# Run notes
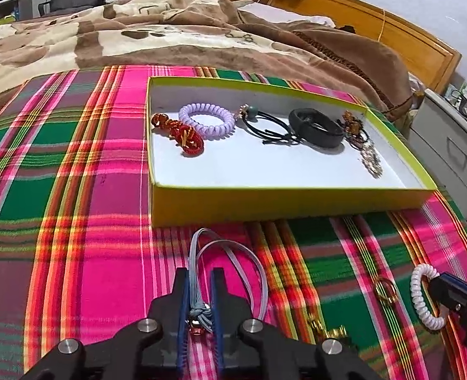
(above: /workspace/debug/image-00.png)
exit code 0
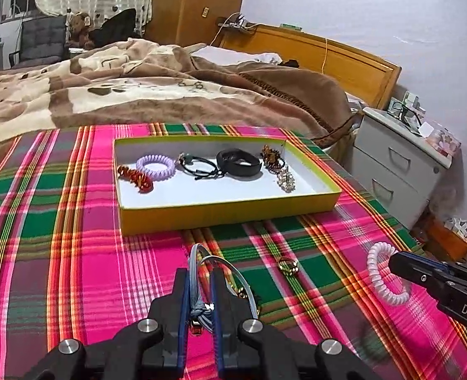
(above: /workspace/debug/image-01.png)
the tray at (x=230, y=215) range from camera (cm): 26.5
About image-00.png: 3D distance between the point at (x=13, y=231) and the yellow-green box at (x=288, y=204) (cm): 17.3
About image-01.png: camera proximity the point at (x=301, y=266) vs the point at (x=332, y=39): point at (x=301, y=266)
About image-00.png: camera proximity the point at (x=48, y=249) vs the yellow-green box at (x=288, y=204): point at (x=48, y=249)
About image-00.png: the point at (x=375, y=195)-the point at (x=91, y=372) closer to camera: point at (x=91, y=372)
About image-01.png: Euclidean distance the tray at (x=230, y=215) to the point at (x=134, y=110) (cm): 51.9
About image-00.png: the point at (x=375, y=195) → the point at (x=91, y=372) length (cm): 20.2
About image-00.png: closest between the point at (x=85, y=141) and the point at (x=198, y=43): point at (x=85, y=141)
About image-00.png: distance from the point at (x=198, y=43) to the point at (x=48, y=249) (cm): 67.3
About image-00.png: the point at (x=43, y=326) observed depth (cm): 8.4
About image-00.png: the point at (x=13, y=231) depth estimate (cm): 11.2
